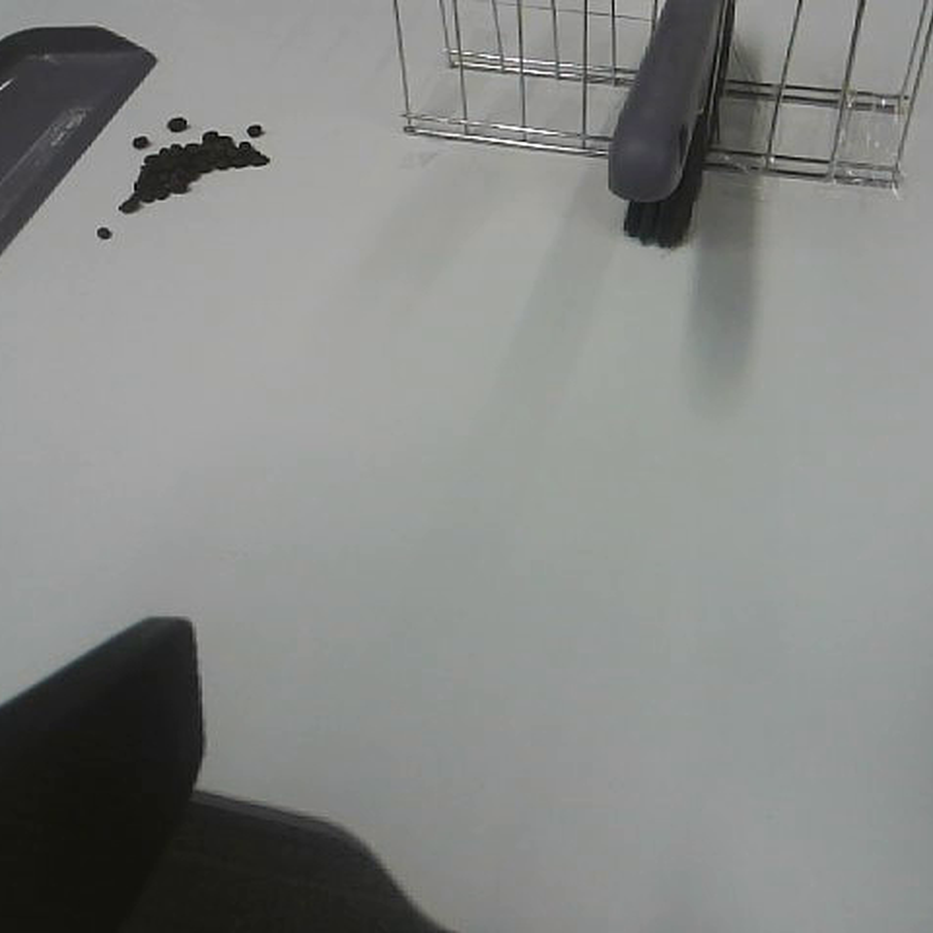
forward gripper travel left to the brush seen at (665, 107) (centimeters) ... 29.0
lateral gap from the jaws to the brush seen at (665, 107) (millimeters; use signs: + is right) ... +39
